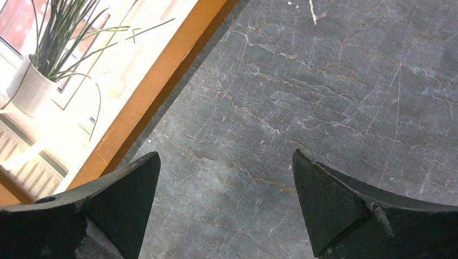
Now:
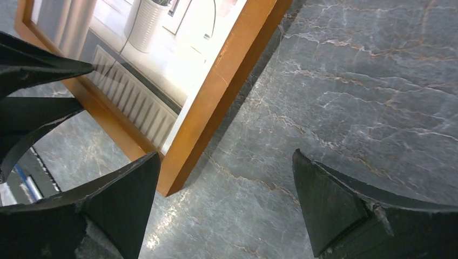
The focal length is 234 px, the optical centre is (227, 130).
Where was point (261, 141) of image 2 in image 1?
[224, 127]
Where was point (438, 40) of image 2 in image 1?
[347, 65]
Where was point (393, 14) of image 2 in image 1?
[323, 42]
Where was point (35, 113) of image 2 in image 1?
out of view
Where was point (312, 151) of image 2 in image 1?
[264, 136]
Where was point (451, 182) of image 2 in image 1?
[348, 156]
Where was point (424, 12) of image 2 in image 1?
[340, 45]
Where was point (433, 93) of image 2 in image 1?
[343, 99]
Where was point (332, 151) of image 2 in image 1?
[279, 136]
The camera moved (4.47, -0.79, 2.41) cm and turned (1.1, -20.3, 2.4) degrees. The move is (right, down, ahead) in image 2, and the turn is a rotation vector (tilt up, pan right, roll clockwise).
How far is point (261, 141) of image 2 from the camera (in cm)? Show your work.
Match in image 1: (224, 127)
Lens distortion: small
Without the rotation = (224, 127) rotated by (-1.1, 20.3, -2.4) degrees = (310, 130)
Disparity in x = 310 - 261 = 49 px
Pixels from centre = 310 - 227 = 83 px
Depth = (focal length * move right - pixels from centre * move ahead) / disparity = (234 * 4.47 - 83 * 2.41) / 49 = (1045.98 - 200.03) / 49 = 845.95 / 49 = 17.3 cm
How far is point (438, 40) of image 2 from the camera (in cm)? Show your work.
Match in image 1: (347, 65)
Lens distortion: small
Without the rotation = (347, 65) rotated by (-1.1, 20.3, -2.4) degrees = (476, 42)
Disparity in x = 476 - 438 = 38 px
Pixels from centre = 476 - 227 = 249 px
Depth = (focal length * move right - pixels from centre * move ahead) / disparity = (234 * 4.47 - 249 * 2.41) / 38 = (1045.98 - 600.09) / 38 = 445.89 / 38 = 11.7 cm
